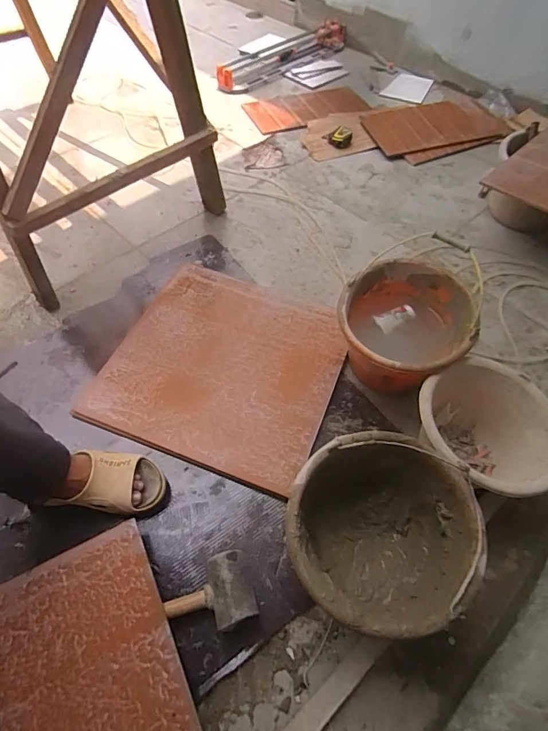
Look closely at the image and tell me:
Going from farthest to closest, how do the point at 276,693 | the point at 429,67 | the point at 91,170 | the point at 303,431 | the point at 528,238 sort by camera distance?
1. the point at 429,67
2. the point at 91,170
3. the point at 528,238
4. the point at 303,431
5. the point at 276,693

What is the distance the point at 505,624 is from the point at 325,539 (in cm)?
31.9

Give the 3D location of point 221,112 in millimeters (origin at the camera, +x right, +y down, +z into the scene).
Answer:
(-204, -980, 1596)

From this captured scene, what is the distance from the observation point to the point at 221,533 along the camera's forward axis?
75.1cm

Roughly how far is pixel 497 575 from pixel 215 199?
1153 millimetres

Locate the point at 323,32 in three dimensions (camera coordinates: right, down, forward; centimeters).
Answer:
(24.1, -161.2, 199.5)

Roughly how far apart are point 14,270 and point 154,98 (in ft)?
3.362

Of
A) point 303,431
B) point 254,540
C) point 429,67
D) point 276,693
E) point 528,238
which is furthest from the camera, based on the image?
point 429,67

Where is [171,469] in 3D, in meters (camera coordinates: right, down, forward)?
(-0.205, 0.207, 0.818)

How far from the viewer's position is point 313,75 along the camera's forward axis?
1.902m

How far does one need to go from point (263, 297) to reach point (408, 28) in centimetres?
165.6

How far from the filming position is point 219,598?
0.640m

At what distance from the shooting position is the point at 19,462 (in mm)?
639

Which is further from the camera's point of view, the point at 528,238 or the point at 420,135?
the point at 420,135

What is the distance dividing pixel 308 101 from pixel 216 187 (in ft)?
2.502

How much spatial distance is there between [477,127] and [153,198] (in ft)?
4.176

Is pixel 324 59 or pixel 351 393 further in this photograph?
pixel 324 59

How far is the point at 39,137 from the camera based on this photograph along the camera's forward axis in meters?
0.824

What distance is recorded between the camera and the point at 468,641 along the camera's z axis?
2.218ft

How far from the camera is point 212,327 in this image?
0.998m

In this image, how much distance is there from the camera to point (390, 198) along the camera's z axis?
1.344 metres

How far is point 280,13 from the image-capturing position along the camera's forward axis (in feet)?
7.079

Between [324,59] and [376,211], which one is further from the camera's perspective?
[324,59]
